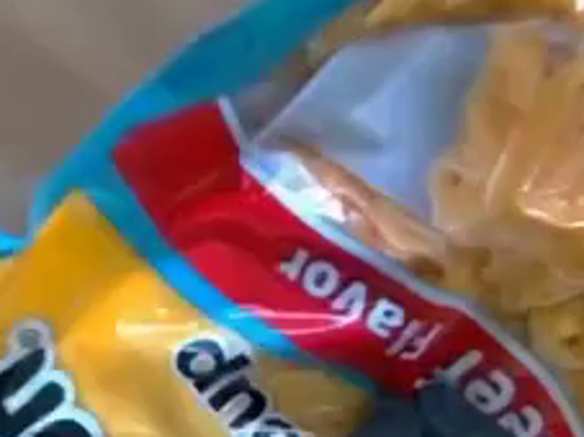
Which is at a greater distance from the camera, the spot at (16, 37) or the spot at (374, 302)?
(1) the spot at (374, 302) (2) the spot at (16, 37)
2
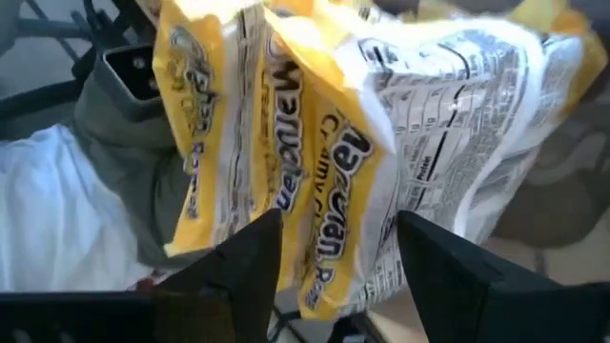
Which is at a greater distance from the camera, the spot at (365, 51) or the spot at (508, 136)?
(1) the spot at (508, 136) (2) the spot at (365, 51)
1
